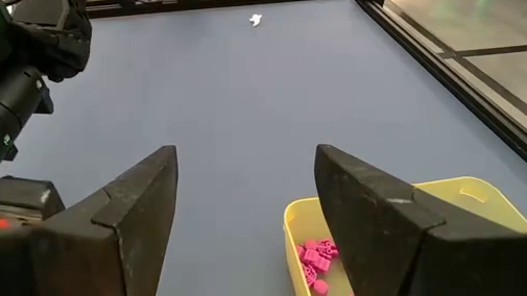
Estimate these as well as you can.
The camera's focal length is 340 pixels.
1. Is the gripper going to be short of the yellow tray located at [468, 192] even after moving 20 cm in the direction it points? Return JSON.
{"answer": false}
